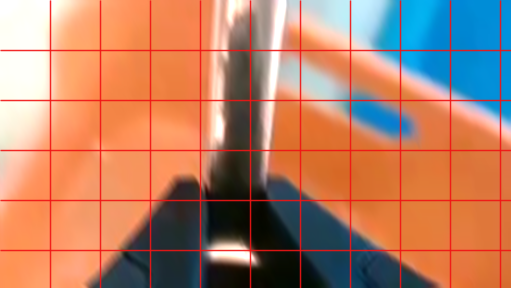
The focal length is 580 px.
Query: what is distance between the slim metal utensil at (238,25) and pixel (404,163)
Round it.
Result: 10 cm
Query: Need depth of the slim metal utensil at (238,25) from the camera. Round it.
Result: 9 cm
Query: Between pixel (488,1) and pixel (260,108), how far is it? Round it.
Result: 21 cm
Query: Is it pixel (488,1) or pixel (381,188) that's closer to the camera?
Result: Pixel (381,188)
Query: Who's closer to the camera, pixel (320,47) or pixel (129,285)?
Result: Pixel (129,285)
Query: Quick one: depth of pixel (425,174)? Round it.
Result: 18 cm
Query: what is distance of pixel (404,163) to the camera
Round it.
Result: 18 cm
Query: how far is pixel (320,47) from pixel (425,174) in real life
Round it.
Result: 6 cm
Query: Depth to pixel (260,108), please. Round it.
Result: 9 cm
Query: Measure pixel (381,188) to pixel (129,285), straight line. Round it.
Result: 14 cm
